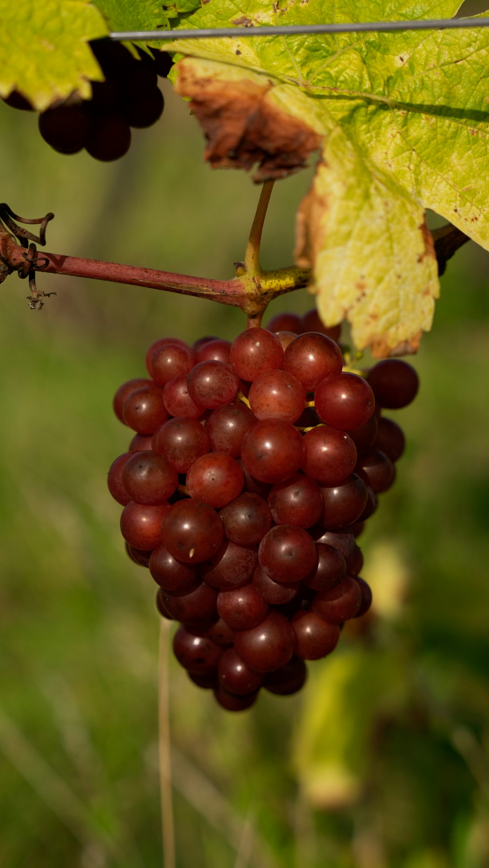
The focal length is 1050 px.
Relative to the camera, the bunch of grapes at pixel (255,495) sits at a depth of 10.8 inches.
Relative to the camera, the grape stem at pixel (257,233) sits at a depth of 10.8 inches.
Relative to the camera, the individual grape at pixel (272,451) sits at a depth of 10.1 inches.
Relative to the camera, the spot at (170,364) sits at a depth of 11.6 inches.
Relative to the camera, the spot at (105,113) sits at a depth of 12.1 inches.
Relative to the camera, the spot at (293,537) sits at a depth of 10.4 inches.
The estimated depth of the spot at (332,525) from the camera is 11.0 inches.
